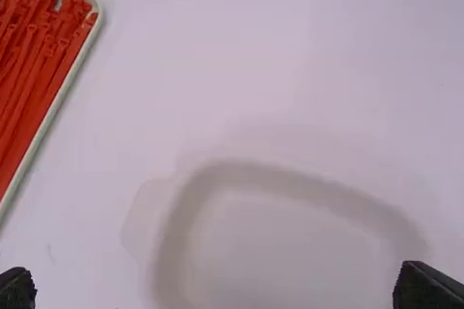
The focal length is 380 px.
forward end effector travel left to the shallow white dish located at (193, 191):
201 millimetres.
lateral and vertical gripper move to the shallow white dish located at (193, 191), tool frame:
19 millimetres to the left and 101 millimetres down.
